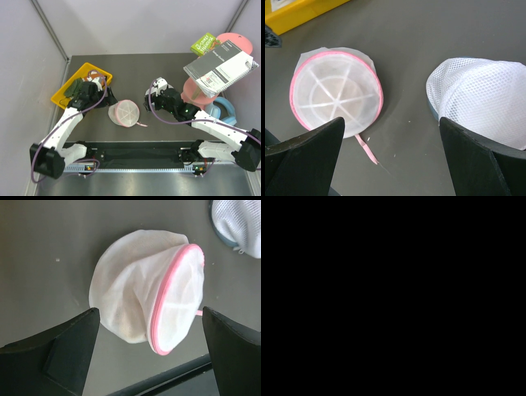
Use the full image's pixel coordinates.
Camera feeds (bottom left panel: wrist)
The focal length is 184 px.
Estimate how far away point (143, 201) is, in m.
0.279
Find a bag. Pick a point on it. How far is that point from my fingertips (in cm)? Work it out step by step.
Where the fingertips would meet: pixel (150, 311), depth ≈ 14.9 cm
Bag: pixel (146, 296), depth ≈ 20.9 cm
Ahead = object depth − fingertip depth = 20.9 − 14.9 = 6.0 cm
Right of the fingertips ≈ -0.3 cm
Down from the fingertips ≈ -0.9 cm
Distance = √(ahead² + right² + down²) = √(6.0² + (-0.3)² + (-0.9)²) = 6.1 cm
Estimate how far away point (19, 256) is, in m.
0.219
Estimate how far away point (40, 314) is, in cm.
23.9
